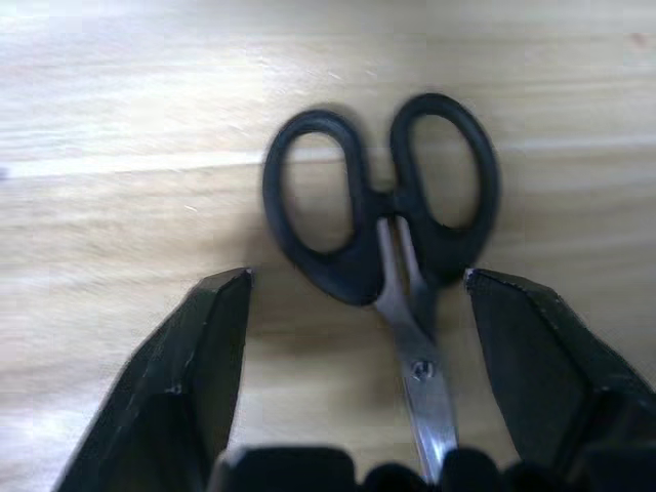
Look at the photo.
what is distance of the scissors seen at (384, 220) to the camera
11.1 centimetres

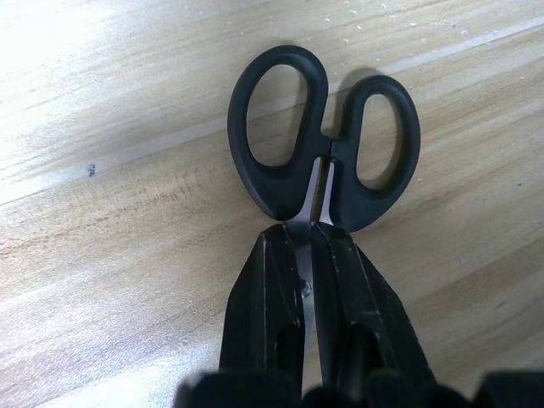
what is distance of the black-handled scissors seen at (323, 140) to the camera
11.1 centimetres

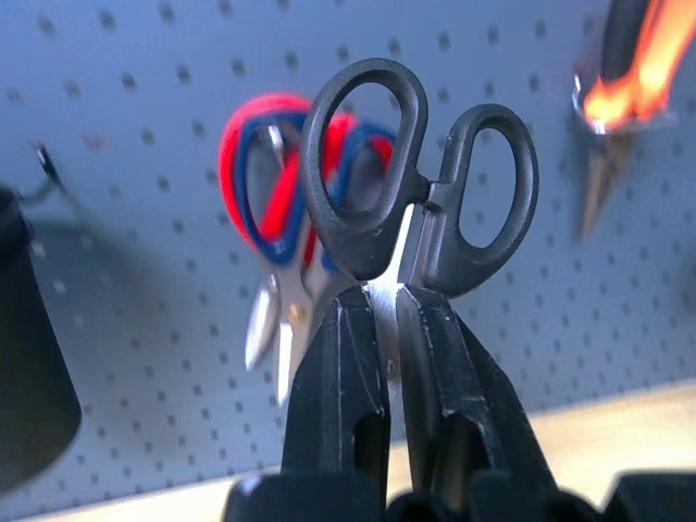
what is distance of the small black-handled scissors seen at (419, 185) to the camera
10.9 centimetres

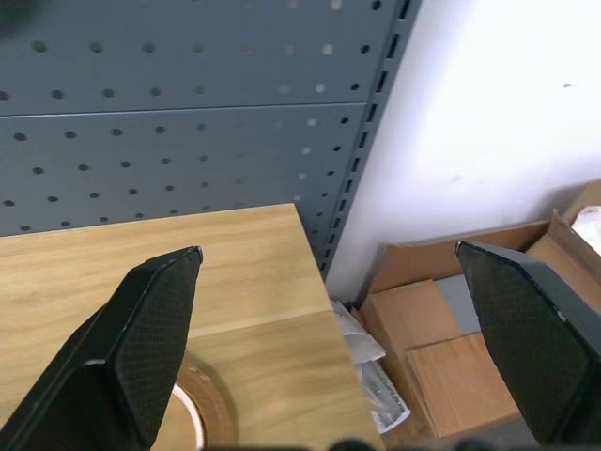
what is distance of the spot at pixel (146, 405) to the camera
6.9 centimetres

